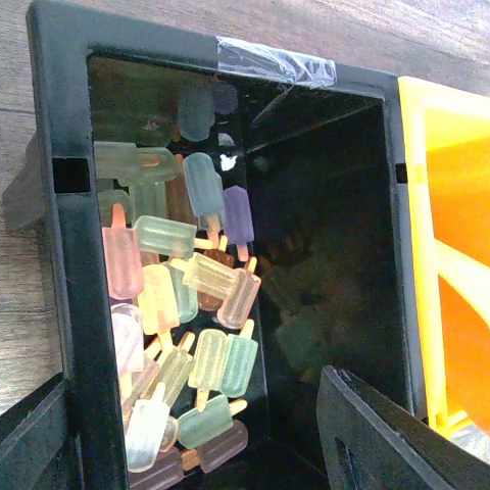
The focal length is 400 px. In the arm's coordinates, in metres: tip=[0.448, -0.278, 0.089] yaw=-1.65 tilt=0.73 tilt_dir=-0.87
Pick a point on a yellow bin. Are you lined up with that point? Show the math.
Yellow bin: at (473, 283)
Spot straight below the gripper: (113, 351)
Offset right in the picture ~ 0.129 m
Offset up in the picture ~ 0.023 m
Picture right, in the arm's axes = (cos(yaw), sin(yaw)) = (cos(-1.65), sin(-1.65)) = (-0.079, -0.997)
Picture up, in the arm's axes = (-sin(yaw), cos(yaw)) = (0.997, -0.079)
Move = offset right * picture right + offset up * picture up = 0.129 * (-0.079, -0.997) + 0.023 * (0.997, -0.079) = (0.013, -0.130) m
Goal = tip + move = (0.448, -0.278) + (0.013, -0.130) = (0.461, -0.408) m
Distance to move = sqrt(0.013**2 + (-0.130)**2) = 0.131 m
Lined up (within 0.02 m)? 0.131 >= 0.02, so no
